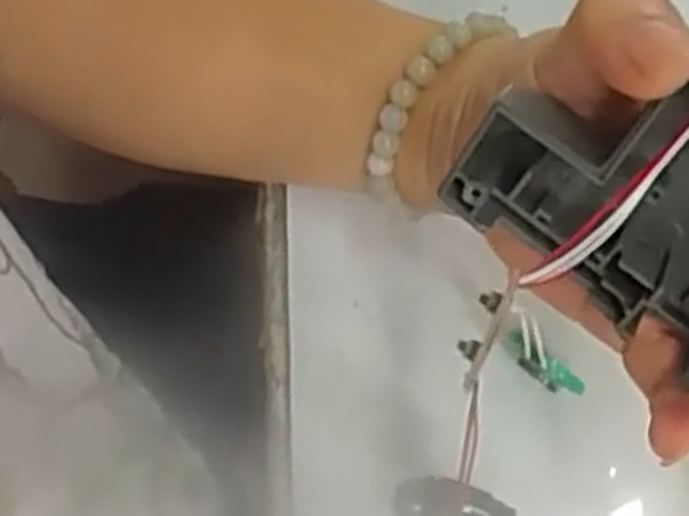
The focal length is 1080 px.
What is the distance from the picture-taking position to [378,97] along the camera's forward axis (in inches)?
11.85

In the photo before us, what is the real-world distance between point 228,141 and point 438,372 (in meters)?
0.096

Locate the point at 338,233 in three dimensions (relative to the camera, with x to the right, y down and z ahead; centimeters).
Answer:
(-0.1, -0.8, 35.6)

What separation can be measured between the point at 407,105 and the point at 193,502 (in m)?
0.138

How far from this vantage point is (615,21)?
20.4 cm

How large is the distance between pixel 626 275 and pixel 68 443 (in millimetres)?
154

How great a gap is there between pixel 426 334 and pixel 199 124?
95 millimetres

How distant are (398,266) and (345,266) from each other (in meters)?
0.017

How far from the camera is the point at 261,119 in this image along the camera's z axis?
330 millimetres

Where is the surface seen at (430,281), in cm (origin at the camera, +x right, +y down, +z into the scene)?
(2.8, 0.8, 34.6)

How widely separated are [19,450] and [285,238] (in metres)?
0.116

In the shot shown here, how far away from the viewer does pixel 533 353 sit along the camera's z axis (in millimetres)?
307

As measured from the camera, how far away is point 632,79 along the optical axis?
0.650 feet

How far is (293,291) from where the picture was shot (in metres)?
0.354

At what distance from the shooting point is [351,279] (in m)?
0.349

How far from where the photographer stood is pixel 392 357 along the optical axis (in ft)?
1.122

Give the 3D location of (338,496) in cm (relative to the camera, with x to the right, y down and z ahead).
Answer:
(-0.1, 7.3, 33.2)

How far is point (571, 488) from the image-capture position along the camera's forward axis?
327 millimetres
